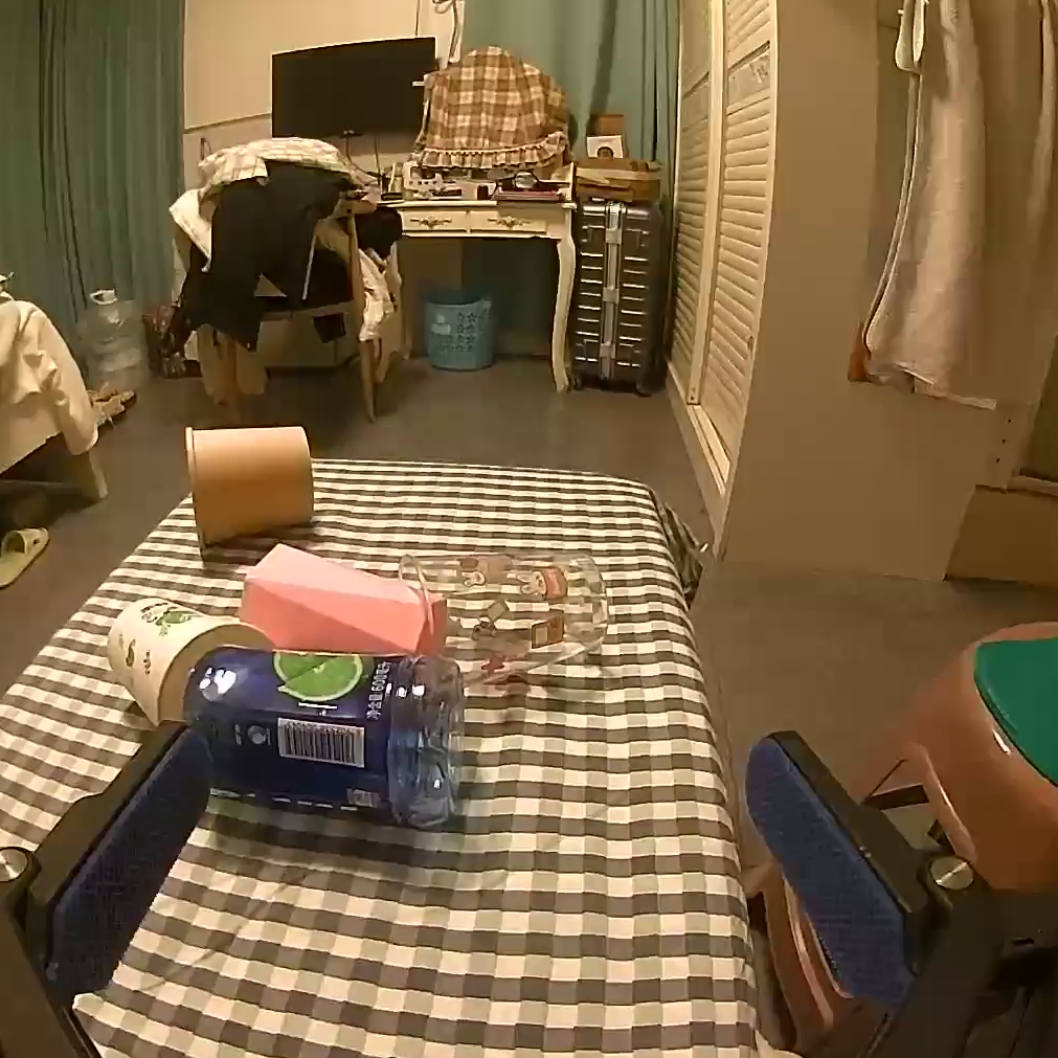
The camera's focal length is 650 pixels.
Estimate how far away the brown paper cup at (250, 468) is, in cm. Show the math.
Actual size ~ 7.5 cm
Endpoints: (245, 428), (258, 532)
Size in the image = sqrt((258 - 245)**2 + (532 - 428)**2) = 105 px
Distance from the camera = focal length * actual size / size in the image = 650 * 7.5 / 105 = 46.4 cm
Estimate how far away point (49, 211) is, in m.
2.604
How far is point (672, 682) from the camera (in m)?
0.325
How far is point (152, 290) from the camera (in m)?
2.847
